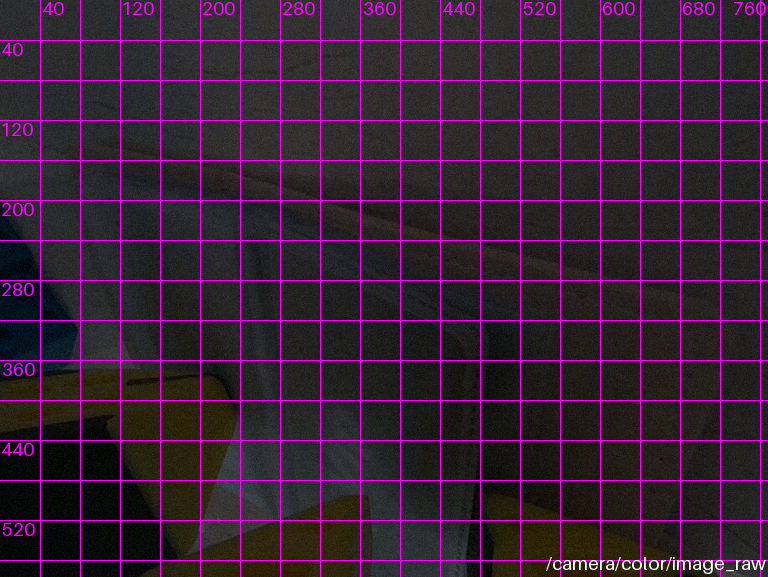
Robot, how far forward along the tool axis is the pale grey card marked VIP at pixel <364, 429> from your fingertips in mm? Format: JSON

{"answer_mm": 22}

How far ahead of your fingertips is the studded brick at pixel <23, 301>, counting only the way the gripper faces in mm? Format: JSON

{"answer_mm": 113}

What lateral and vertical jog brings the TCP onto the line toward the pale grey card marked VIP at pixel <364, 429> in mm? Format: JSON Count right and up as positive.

{"right_mm": -11, "up_mm": 3}

